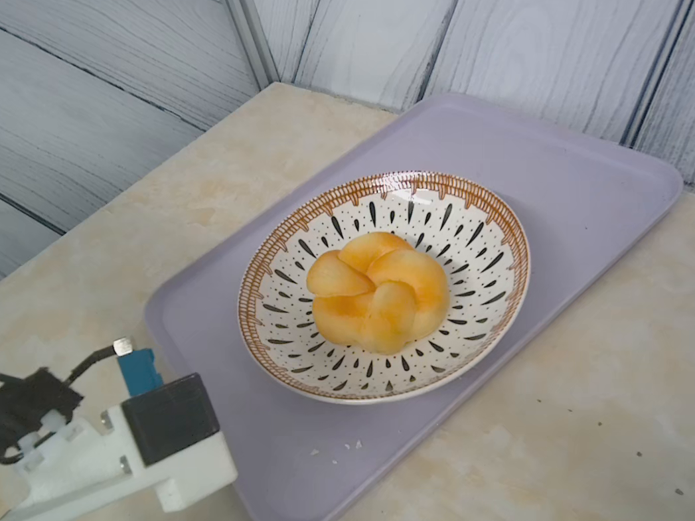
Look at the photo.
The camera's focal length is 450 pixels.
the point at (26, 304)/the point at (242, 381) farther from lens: the point at (26, 304)
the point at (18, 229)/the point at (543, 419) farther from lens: the point at (18, 229)
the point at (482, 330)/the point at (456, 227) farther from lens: the point at (456, 227)
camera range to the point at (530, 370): 0.266 meters
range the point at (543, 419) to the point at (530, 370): 0.030 meters
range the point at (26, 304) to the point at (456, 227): 0.424 meters
